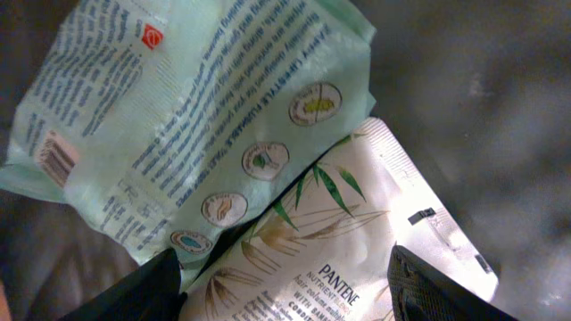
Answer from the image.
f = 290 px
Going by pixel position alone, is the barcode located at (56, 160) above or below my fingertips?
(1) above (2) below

1

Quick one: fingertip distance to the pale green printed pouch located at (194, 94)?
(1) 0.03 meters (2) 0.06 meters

2

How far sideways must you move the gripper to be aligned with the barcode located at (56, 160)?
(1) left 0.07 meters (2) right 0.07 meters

1

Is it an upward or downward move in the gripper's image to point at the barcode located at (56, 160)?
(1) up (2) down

1

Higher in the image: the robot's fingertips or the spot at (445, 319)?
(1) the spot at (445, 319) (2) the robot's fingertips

2

